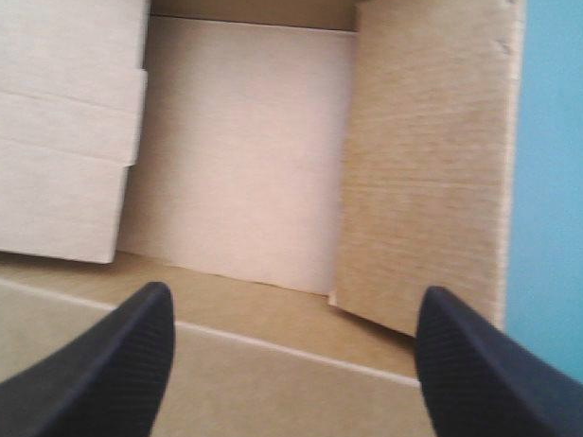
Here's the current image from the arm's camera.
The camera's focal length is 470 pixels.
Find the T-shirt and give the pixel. I don't see the T-shirt anywhere in the frame.
Estimate the real-world distance between the spot at pixel [138, 233] and the spot at pixel [53, 413]. Straight line: 28.1 centimeters.
please estimate depth for the spot at pixel [209, 44] Around 32.7 centimeters.
Does this frame include the tray floor? (Y/N) Y
